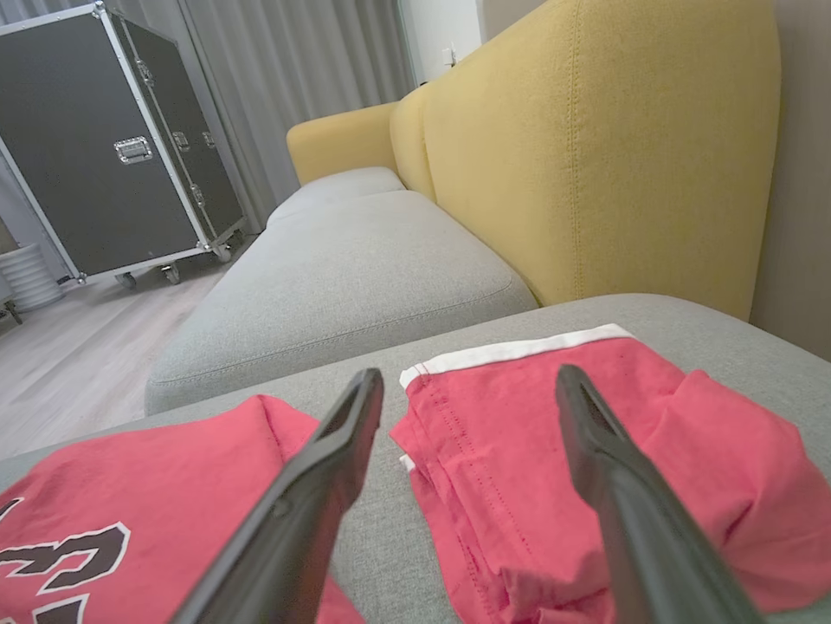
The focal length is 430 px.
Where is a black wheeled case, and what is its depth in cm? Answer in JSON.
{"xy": [83, 138], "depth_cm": 196.3}
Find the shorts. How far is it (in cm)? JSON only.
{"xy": [528, 467], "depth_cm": 19.6}
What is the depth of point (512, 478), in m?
0.191
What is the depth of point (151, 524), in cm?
21.1
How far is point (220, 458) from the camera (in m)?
0.249
